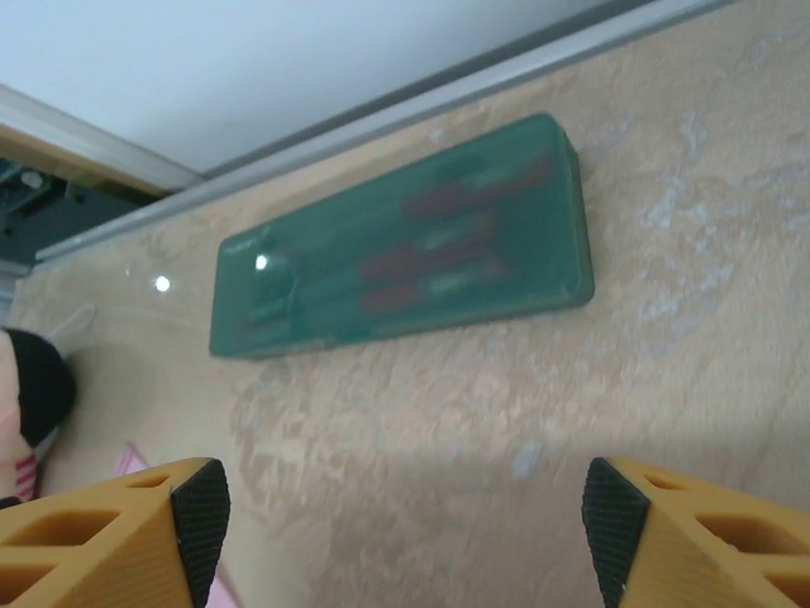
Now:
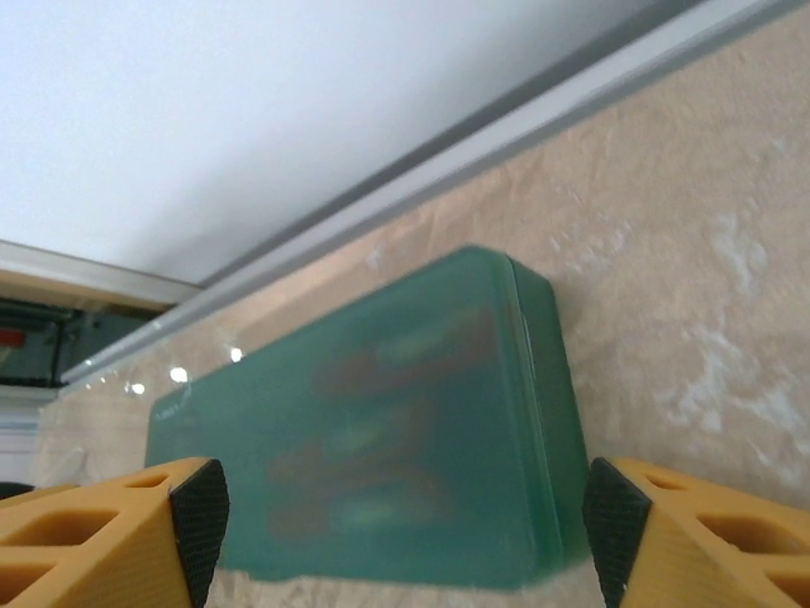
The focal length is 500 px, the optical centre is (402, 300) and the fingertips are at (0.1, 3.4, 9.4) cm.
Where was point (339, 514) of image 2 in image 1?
[427, 285]
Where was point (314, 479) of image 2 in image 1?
[406, 267]
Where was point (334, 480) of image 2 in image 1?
[424, 265]
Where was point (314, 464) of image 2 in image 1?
[407, 257]
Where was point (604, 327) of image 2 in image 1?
[609, 176]
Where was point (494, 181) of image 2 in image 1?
[541, 85]
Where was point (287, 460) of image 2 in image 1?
[382, 259]
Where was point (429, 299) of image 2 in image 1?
[508, 147]
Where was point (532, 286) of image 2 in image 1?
[570, 149]
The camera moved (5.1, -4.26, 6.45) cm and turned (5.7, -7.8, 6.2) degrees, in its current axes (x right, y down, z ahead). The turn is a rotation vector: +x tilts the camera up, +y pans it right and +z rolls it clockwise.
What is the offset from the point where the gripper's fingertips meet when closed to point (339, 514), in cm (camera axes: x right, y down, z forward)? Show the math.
Same point in image 1: (427, 285)
Lens distortion: small
Corrected for the turn = (427, 285) rotated by (-5.7, 7.8, -6.2) degrees = (497, 329)
Shift in y = 329 - 514 = -185 px
Pixels from centre = 329 - 300 = 29 px
Depth = (focal length * move down - pixels from centre * move ahead) / shift = (500 * (-4.26) - 29 * 6.45) / (-185) = (-2130 - 187.05) / (-185) = -2317.05 / (-185) = 12.5 cm
Right of the camera = (x - centre x) * depth / focal length = (339 - 402) * 12.5 / 500 = -1.6 cm
Down from the camera = (y - centre y) * depth / focal length = (514 - 300) * 12.5 / 500 = 5.3 cm
From the fingertips = (right, down, depth) - fingertips = (-1.6, 5.3, 12.5) - (0.1, 3.4, 9.4) = (-1.7, 1.9, 3.1) cm
Between the fingers? no
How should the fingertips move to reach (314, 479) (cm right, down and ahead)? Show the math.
Same point in image 1: (406, 267)
Lens distortion: small
Corrected for the turn = (406, 267) rotated by (-5.7, 7.8, -6.2) degrees = (473, 313)
Shift in y = 313 - 479 = -166 px
Pixels from centre = 313 - 300 = 13 px
Depth = (focal length * move down - pixels from centre * move ahead) / shift = (500 * (-4.26) - 13 * 6.45) / (-166) = (-2130 - 83.85) / (-166) = -2213.85 / (-166) = 13.3 cm
Right of the camera = (x - centre x) * depth / focal length = (314 - 402) * 13.3 / 500 = -2.3 cm
Down from the camera = (y - centre y) * depth / focal length = (479 - 300) * 13.3 / 500 = 4.8 cm
From the fingertips = (right, down, depth) - fingertips = (-2.3, 4.8, 13.3) - (0.1, 3.4, 9.4) = (-2.4, 1.4, 3.9) cm
Between the fingers? no
